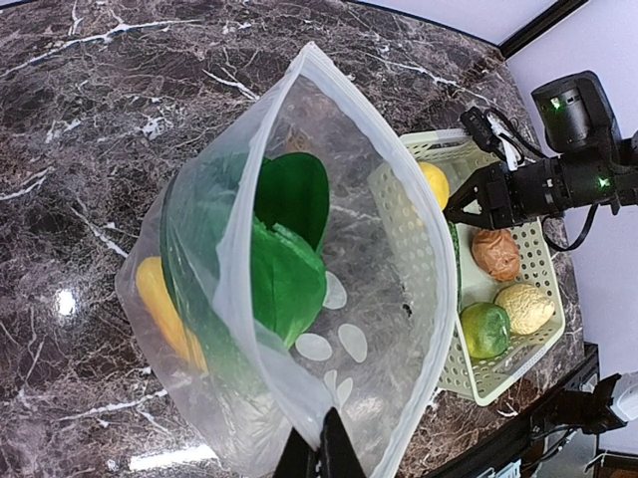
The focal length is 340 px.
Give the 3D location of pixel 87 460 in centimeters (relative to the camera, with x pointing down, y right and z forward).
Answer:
(20.9, -21.2, 22.9)

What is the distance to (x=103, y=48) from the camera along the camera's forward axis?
0.311m

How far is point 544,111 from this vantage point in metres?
0.242

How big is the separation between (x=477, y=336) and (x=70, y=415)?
44.3cm

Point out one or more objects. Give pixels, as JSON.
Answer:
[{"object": "zipper", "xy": [240, 223]}]

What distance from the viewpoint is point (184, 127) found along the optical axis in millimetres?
332

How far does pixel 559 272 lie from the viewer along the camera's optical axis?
0.522 m

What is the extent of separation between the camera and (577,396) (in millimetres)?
408

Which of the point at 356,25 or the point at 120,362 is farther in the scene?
the point at 356,25

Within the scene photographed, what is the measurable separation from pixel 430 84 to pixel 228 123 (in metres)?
0.333

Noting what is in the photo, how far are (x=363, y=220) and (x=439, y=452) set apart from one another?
1.026 feet

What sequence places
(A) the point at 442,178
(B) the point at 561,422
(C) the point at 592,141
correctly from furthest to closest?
(B) the point at 561,422
(A) the point at 442,178
(C) the point at 592,141

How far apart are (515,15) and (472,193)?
1.815 ft

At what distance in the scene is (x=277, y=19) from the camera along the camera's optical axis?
1.329 feet

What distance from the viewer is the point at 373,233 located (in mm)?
382

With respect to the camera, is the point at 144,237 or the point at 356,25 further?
the point at 356,25

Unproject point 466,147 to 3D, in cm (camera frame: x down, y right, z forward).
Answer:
(-11.9, 20.0, 39.9)

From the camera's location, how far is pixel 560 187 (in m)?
0.265
